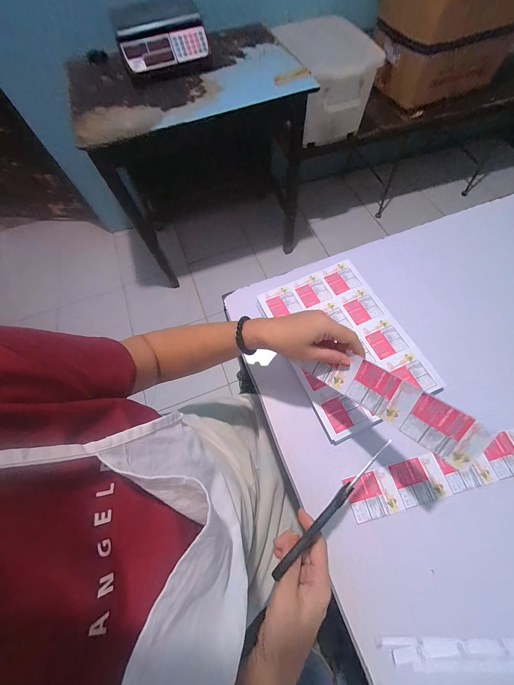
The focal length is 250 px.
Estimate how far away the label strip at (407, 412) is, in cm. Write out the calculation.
Edge pixels: (308, 363), (468, 466)
True size ≈ 23.6 cm
Size in pixels = √((468 − 308)² + (466 − 363)²) = 190 px
Depth = focal length × true size / size in pixels = 250 × 23.6 / 190 = 31.1 cm
